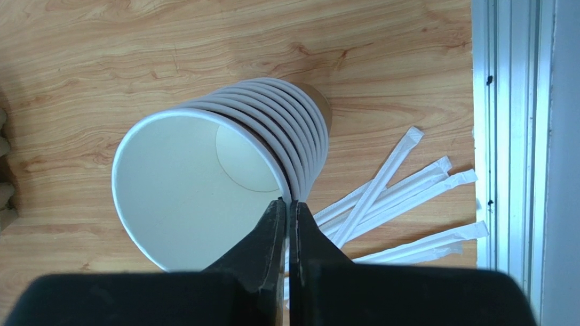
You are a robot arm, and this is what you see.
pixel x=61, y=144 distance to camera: 429 millimetres.
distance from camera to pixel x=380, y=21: 289 millimetres.
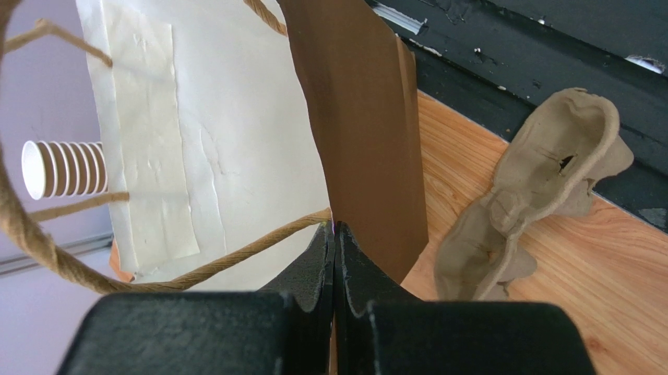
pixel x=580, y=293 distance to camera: 314 millimetres.
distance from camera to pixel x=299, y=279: 86 millimetres.
